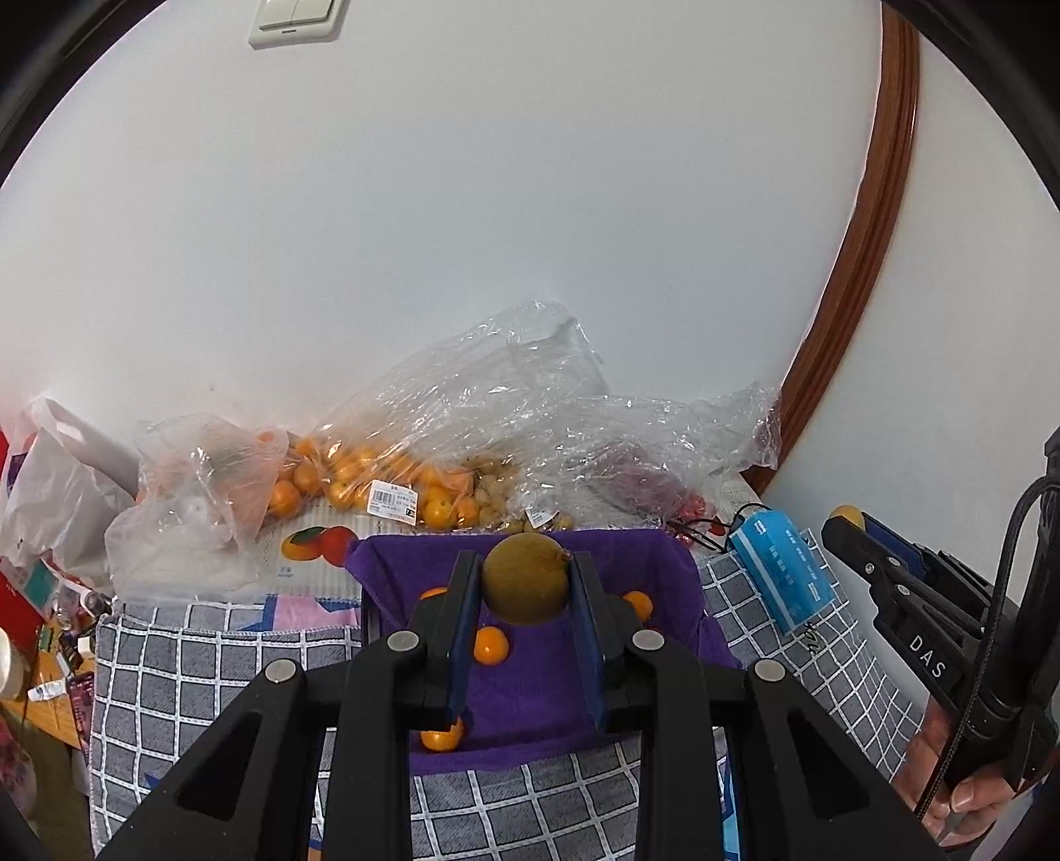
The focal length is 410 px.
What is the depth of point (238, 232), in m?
0.272
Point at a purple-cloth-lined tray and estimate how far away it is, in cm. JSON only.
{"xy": [524, 712], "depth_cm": 29.0}
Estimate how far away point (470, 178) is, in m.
0.313
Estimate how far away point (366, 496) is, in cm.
40.2
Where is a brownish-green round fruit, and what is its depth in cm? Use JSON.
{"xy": [524, 572], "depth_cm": 11.2}
